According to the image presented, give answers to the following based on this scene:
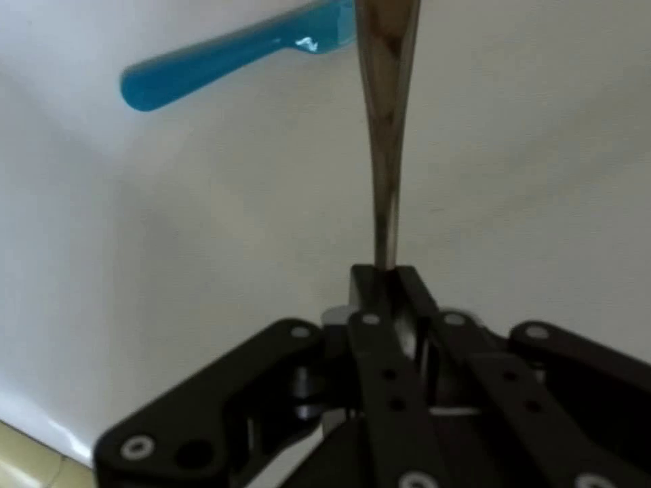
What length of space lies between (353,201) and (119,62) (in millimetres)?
154

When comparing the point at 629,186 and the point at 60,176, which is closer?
the point at 60,176

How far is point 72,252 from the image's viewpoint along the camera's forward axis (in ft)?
1.06

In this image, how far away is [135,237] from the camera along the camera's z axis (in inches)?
12.60

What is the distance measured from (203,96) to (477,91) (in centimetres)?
14.8

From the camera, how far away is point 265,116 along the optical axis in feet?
0.90

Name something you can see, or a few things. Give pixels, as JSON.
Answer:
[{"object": "metal spoon", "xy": [386, 135]}]

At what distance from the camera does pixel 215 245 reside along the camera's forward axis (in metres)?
0.33

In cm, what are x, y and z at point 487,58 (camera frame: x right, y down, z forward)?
(8.3, -9.6, 26.4)

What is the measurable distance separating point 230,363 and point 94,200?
0.776 ft

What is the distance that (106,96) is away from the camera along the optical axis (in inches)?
10.33

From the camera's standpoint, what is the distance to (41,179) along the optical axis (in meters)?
0.28

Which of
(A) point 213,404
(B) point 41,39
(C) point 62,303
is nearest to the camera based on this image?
(A) point 213,404

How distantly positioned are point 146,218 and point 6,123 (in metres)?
0.09

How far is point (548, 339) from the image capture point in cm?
12.0

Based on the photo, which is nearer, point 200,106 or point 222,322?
point 200,106

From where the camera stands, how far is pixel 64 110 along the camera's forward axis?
0.26 m

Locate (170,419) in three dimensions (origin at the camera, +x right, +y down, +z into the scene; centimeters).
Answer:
(-2.8, 3.2, 8.9)
